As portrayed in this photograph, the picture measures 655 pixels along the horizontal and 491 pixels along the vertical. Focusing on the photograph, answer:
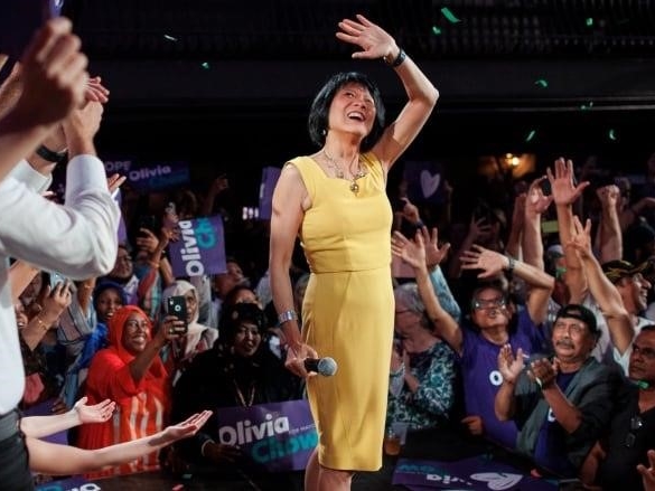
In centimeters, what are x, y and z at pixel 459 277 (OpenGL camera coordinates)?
(98, -24, -776)

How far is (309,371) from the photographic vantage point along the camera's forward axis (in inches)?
131

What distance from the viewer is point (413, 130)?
11.9 feet

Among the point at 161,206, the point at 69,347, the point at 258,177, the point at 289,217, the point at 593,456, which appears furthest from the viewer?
the point at 258,177

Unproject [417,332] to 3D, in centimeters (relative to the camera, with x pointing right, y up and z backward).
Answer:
(52, -51, -609)

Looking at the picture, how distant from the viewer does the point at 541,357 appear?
16.1 ft

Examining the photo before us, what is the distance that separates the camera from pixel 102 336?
226 inches

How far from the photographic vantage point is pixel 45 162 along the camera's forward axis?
2113 millimetres

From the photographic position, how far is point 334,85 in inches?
144

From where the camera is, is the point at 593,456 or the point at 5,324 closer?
the point at 5,324

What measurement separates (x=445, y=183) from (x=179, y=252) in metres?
3.28

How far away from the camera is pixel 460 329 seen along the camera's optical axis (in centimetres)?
581

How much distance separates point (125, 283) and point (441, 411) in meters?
2.13

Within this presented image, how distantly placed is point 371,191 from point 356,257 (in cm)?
24

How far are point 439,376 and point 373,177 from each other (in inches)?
103

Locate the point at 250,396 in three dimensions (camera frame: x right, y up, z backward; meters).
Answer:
(-0.40, -0.79, -5.41)

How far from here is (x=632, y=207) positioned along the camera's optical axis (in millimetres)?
8801

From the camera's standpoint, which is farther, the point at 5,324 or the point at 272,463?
the point at 272,463

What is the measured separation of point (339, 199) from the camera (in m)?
3.47

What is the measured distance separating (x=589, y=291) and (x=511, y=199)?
4.18 metres

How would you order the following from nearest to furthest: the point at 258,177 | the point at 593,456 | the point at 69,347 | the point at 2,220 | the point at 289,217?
1. the point at 2,220
2. the point at 289,217
3. the point at 593,456
4. the point at 69,347
5. the point at 258,177

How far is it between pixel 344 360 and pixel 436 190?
562cm
